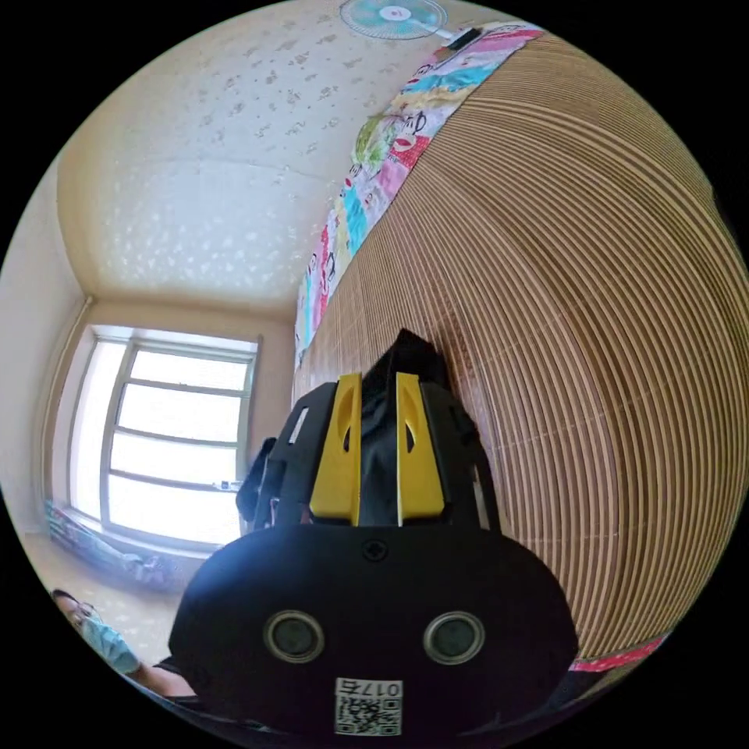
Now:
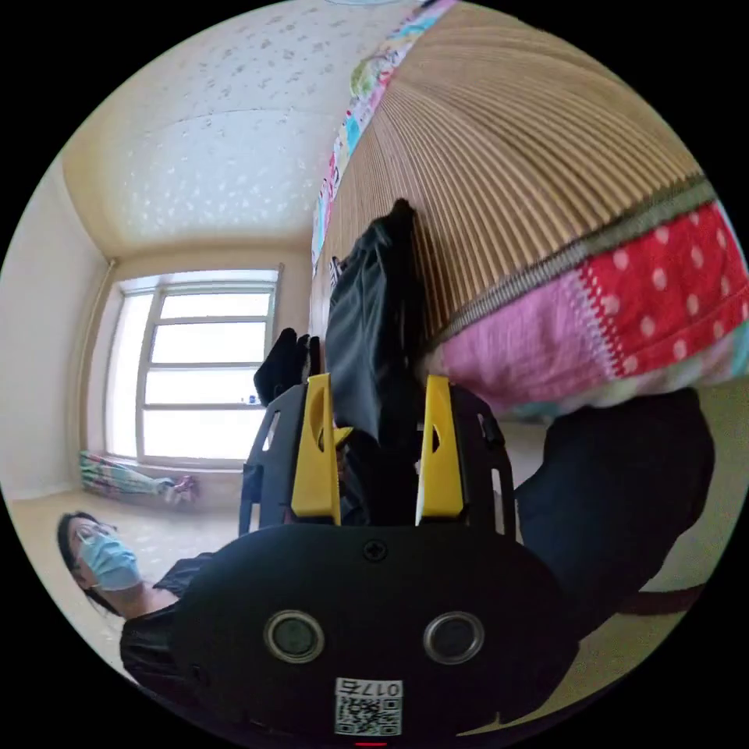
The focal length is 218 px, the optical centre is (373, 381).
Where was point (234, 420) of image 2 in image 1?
[205, 502]
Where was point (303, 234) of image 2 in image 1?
[286, 308]
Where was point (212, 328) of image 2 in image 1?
[184, 397]
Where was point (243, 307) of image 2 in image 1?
[218, 378]
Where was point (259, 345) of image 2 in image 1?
[233, 423]
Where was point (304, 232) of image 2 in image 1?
[288, 306]
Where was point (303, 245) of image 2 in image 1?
[286, 319]
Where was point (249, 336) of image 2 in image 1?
[223, 412]
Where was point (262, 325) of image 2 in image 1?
[237, 401]
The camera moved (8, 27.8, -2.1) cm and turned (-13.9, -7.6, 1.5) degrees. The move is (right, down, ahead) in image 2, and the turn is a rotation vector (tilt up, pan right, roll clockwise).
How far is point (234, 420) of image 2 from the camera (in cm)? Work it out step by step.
Match in image 1: (205, 502)
Lens distortion: too large to triangulate
Depth by eye ≈ 153.7 cm
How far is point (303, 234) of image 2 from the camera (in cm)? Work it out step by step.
Match in image 1: (286, 308)
Lens distortion: too large to triangulate
Depth by eye ≈ 162.0 cm
